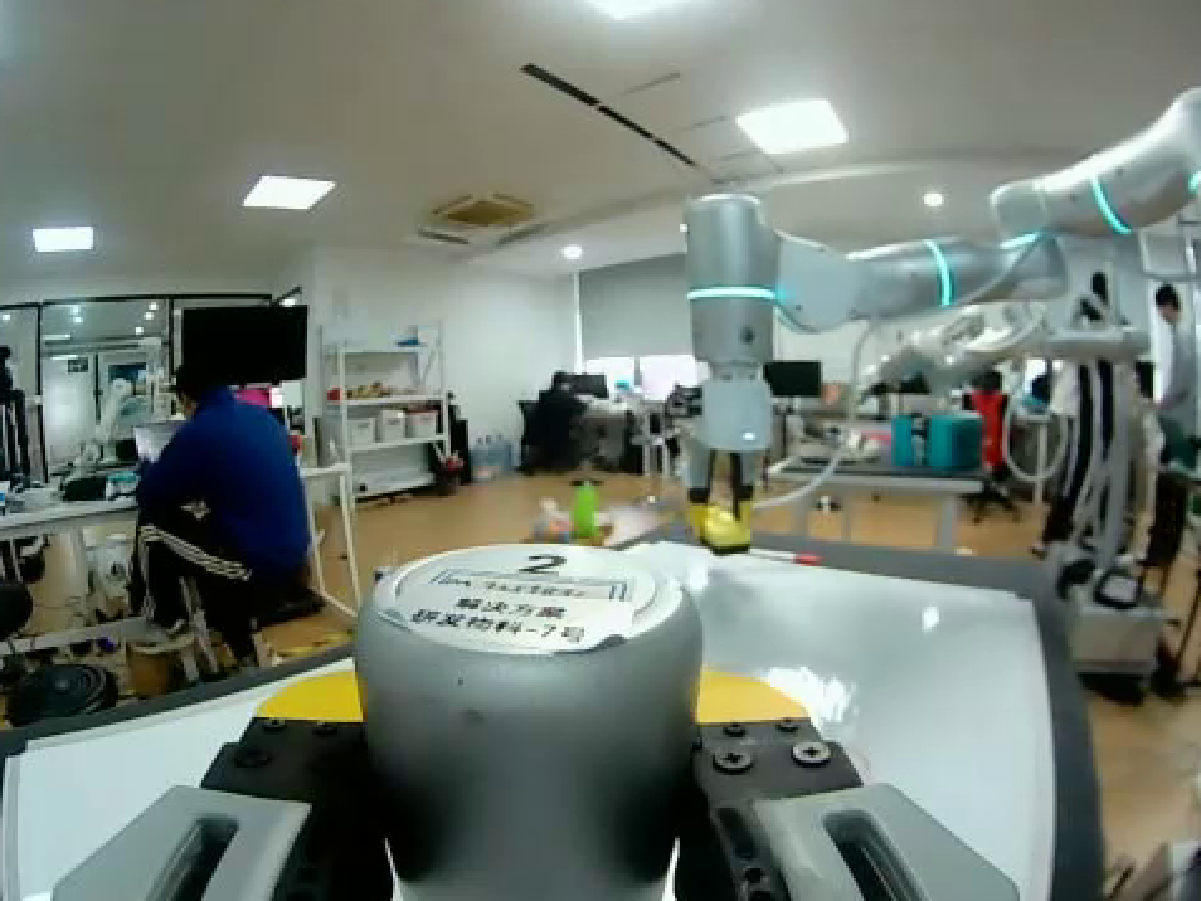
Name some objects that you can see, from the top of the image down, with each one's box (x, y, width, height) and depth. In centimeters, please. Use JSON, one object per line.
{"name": "black monitor", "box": [181, 305, 126, 80], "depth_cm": 212.6}
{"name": "black monitor", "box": [763, 360, 60, 38], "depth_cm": 457.6}
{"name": "teal box", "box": [924, 413, 58, 58], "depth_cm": 122.7}
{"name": "teal box", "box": [891, 415, 36, 53], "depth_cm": 136.6}
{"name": "white desk", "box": [768, 463, 214, 88], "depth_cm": 117.4}
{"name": "green bottle", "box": [572, 481, 27, 60], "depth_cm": 303.7}

